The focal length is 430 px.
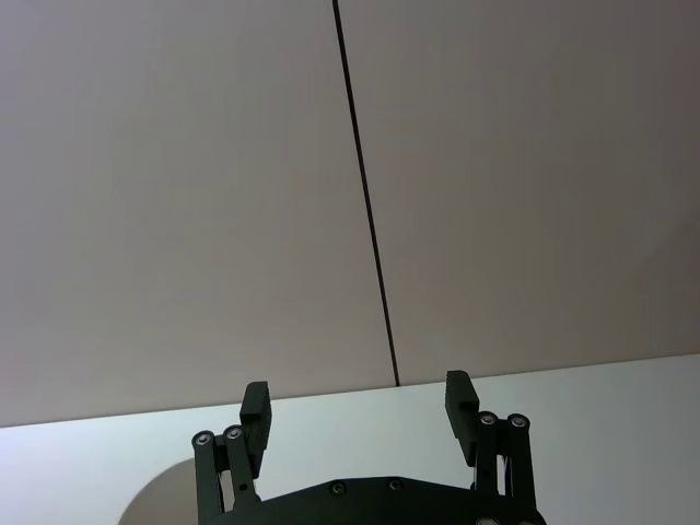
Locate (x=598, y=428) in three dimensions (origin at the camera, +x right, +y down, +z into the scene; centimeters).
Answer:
(24.0, 15.9, 41.0)

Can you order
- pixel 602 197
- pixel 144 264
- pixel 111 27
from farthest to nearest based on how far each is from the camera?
pixel 144 264, pixel 602 197, pixel 111 27

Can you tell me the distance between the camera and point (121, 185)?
399 millimetres

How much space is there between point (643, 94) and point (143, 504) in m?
0.46

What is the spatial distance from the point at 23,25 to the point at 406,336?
437 mm

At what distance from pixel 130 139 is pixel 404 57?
246 millimetres

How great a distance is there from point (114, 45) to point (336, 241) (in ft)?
0.81

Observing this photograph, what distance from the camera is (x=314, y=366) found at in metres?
0.49

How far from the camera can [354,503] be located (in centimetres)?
10.7

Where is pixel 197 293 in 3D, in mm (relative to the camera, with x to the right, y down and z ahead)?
(-159, 32, 453)

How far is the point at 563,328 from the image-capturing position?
1.488 ft

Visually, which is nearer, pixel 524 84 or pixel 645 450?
pixel 524 84

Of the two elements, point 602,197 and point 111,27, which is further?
point 602,197

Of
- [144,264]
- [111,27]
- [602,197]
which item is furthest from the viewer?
[144,264]

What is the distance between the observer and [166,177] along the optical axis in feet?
1.29

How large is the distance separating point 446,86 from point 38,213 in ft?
1.31

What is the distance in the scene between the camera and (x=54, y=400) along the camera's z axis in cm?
53.5

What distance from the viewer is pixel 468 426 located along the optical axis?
15.1 cm

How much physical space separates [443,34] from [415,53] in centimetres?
2.5

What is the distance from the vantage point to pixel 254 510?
0.11m

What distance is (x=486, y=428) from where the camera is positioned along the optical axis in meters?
0.15

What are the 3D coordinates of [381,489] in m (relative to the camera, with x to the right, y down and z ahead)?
(0.008, 0.059, 0.111)

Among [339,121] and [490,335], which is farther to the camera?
[490,335]
